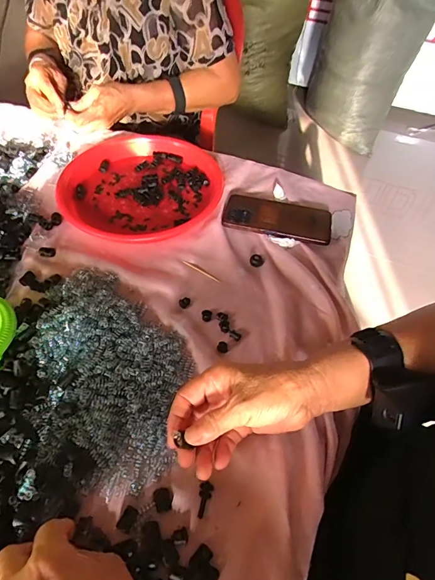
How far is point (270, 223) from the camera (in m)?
0.555
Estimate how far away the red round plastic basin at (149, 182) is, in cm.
59.0
